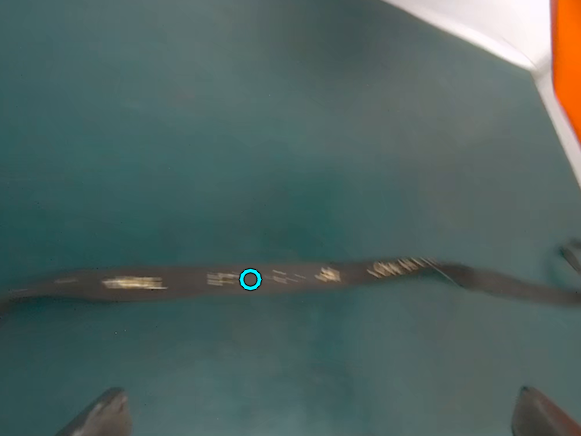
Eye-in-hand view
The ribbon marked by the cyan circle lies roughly 243 mm from the fingertips.
